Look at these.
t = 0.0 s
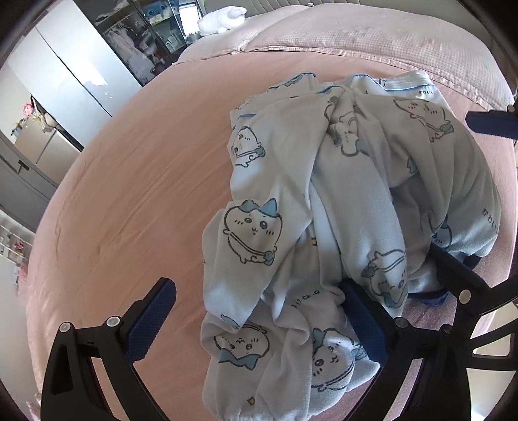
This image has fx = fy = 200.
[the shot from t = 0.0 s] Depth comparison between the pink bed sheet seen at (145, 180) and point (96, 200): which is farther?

I think point (96, 200).

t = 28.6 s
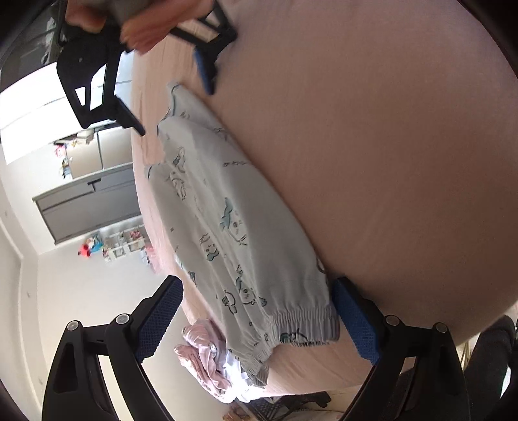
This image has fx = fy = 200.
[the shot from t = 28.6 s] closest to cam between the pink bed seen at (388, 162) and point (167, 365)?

It looks like the pink bed seen at (388, 162) is nearer.

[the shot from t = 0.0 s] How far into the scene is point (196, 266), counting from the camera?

Approximately 5.5 inches.

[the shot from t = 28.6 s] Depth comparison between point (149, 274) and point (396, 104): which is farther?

Point (149, 274) is more distant.

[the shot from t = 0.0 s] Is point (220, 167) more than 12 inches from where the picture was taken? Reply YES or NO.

NO

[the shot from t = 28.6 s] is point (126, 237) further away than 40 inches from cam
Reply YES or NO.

YES

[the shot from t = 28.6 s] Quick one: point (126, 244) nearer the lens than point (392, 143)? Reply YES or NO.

NO

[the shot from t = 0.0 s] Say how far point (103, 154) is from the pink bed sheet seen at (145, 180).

I get 14.7 inches.

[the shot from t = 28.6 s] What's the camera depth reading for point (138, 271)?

Roughly 80.2 inches.

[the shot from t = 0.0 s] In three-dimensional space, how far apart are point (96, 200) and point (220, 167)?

The distance is about 11.6 inches.

